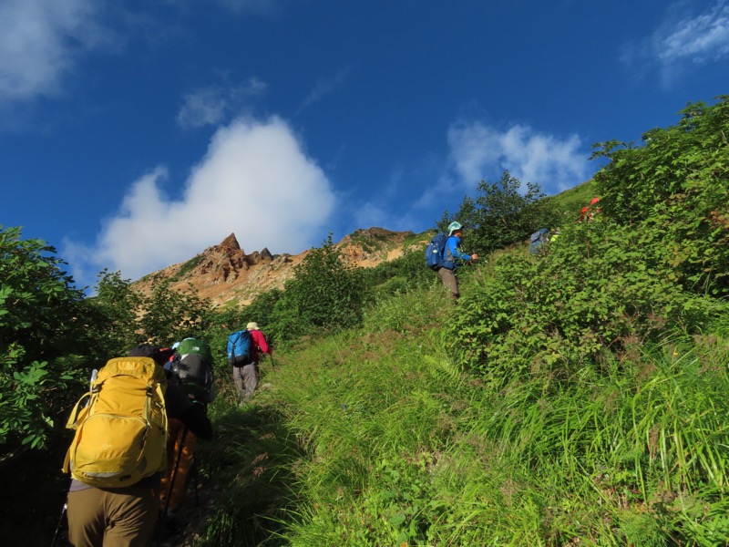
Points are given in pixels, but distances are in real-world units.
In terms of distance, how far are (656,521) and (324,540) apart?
7.22ft

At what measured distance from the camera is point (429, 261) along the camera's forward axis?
7551 millimetres

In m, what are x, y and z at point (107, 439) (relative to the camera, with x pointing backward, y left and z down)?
(-2.31, 1.57, 1.01)

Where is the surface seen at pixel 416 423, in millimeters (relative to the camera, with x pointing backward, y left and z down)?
(-3529, -488, 1397)

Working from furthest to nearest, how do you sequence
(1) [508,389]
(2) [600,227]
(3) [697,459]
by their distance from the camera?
1. (2) [600,227]
2. (1) [508,389]
3. (3) [697,459]

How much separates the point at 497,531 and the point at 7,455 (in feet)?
15.2

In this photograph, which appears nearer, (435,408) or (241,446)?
(435,408)

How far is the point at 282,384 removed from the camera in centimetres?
618

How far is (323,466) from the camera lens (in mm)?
3621

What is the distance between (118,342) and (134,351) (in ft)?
10.1

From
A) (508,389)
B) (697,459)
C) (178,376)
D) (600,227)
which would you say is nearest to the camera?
(697,459)

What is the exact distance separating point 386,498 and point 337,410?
1.62m

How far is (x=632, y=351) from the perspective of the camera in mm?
3201

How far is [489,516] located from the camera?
244 centimetres

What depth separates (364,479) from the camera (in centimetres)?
331

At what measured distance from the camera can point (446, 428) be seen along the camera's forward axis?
336 cm

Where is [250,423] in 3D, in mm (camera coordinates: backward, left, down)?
(-5520, 1666, 2184)

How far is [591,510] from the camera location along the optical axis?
224cm

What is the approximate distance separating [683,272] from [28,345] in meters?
6.84

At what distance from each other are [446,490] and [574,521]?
0.82 metres

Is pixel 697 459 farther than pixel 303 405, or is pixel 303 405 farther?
pixel 303 405

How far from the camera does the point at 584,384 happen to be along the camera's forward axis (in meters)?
3.13

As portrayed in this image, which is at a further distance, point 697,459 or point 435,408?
point 435,408
